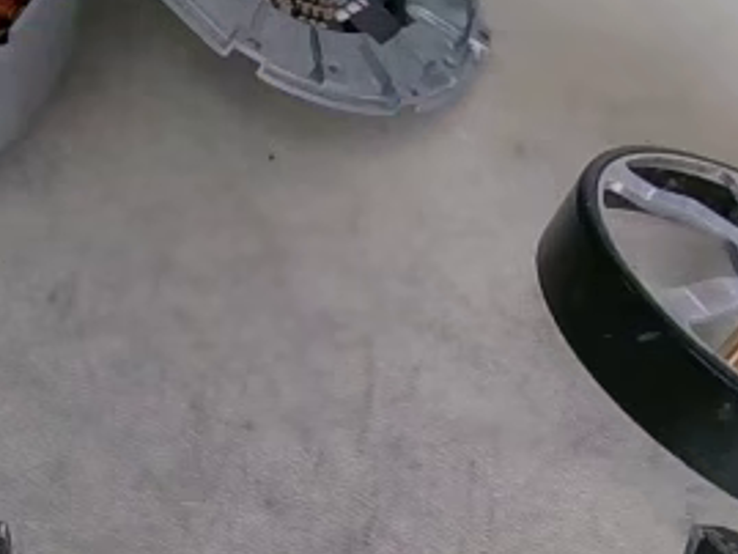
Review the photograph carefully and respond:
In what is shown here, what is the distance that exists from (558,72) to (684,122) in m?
0.04

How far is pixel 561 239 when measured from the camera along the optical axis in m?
0.19

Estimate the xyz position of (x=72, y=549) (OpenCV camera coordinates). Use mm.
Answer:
(-44, 41, 156)

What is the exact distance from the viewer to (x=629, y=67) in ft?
0.97

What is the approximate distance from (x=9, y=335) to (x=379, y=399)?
6.5 cm

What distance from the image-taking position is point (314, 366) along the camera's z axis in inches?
7.59

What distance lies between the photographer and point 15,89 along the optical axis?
0.622ft

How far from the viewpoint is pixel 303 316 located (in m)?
0.20

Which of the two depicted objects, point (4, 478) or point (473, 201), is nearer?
point (4, 478)

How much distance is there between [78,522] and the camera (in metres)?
0.16

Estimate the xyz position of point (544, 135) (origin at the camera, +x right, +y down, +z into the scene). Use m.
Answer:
(0.039, -0.032, 0.260)

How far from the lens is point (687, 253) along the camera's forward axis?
237 millimetres

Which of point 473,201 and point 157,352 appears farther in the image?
point 473,201

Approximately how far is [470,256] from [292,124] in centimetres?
4.7

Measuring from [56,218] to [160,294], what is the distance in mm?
25

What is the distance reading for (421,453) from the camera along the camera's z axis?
7.41 inches

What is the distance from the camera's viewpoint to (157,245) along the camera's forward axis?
199 millimetres

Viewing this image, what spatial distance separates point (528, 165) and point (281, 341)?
0.08 m

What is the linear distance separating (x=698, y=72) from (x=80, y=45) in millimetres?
164

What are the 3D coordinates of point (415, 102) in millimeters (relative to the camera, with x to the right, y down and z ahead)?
(9, -35, 231)
